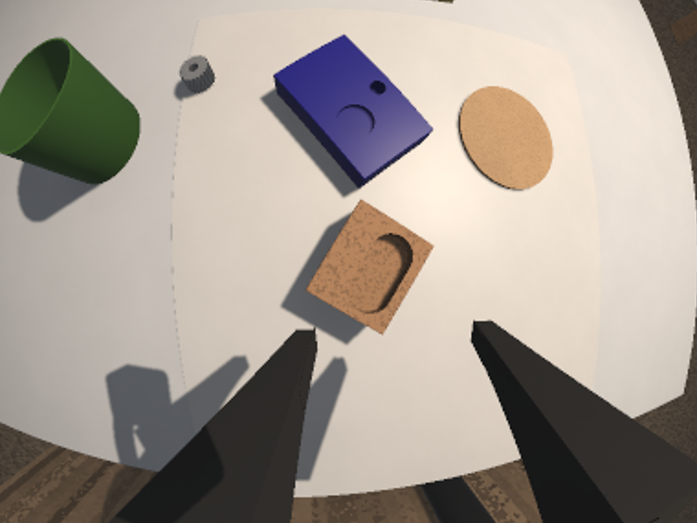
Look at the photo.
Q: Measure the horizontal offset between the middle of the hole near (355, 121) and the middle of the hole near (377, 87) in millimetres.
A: 32 mm.
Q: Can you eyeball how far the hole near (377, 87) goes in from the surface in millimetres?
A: 11 mm.
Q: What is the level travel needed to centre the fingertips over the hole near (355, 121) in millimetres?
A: 123 mm.
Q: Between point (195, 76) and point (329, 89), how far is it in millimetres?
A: 103 mm.
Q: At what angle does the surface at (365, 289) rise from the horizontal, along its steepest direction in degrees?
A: 0 deg.
